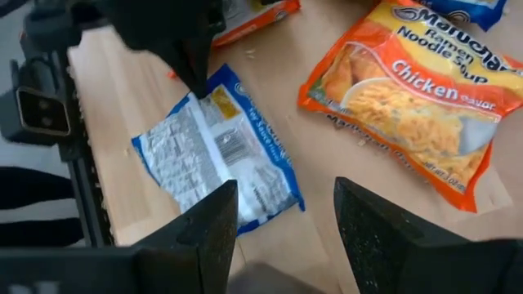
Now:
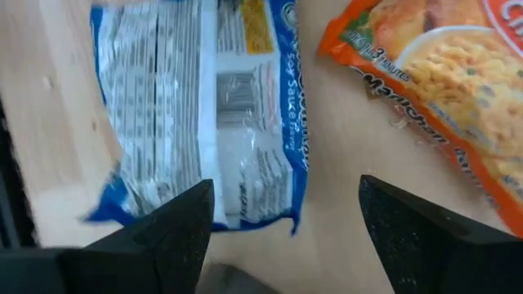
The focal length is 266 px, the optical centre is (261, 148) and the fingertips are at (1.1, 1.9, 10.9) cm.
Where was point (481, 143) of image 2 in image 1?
[404, 144]
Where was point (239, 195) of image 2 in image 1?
[256, 198]
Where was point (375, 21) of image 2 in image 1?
[325, 83]
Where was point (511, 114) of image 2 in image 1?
[414, 123]
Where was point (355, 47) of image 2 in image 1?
[316, 100]
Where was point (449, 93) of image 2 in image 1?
[375, 117]
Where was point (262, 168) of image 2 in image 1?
[262, 177]
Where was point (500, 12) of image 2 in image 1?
[392, 68]
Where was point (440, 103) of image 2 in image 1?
[374, 124]
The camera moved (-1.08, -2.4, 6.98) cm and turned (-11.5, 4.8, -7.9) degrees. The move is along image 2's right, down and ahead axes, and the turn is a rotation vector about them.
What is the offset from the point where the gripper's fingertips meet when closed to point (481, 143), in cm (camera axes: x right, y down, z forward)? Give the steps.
Same point in image 1: (404, 144)
Lens distortion: small
With the camera's turn undone = (404, 144) rotated by (11.5, -4.8, 7.9) degrees = (381, 109)
Parallax in x = 381 - 481 = -100 px
Pixels from centre = 381 - 261 = 120 px
Depth = (focal length * move right - pixels from centre * move ahead) / parallax = (266 * (-1.08) - 120 * 6.98) / (-100) = (-287.28 - 837.6) / (-100) = -1124.88 / (-100) = 11.2 cm
Right of the camera = (x - centre x) * depth / focal length = (481 - 261) * 11.2 / 266 = 9.3 cm
Down from the camera = (y - centre y) * depth / focal length = (143 - 148) * 11.2 / 266 = -0.2 cm
Offset = (right, down, depth) - fingertips = (9.3, -0.2, 11.2) - (1.1, 1.9, 10.9) = (8.2, -2.1, 0.3) cm
Between the fingers? no
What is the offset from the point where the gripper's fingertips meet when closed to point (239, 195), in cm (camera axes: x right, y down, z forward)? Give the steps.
Same point in image 1: (256, 198)
Lens distortion: small
With the camera's turn undone = (256, 198) rotated by (11.5, -4.8, 7.9) degrees = (231, 142)
Parallax in y = 142 - 195 = -53 px
Pixels from centre = 142 - 148 = -6 px
Depth = (focal length * move down - pixels from centre * move ahead) / parallax = (266 * (-2.4) - (-6) * 6.98) / (-53) = (-638.4 - (-41.88)) / (-53) = -596.52 / (-53) = 11.3 cm
Right of the camera = (x - centre x) * depth / focal length = (239 - 261) * 11.3 / 266 = -0.9 cm
Down from the camera = (y - centre y) * depth / focal length = (195 - 148) * 11.3 / 266 = 2.0 cm
Offset = (right, down, depth) - fingertips = (-0.9, 2.0, 11.3) - (1.1, 1.9, 10.9) = (-2.0, 0.1, 0.4) cm
Between the fingers? maybe
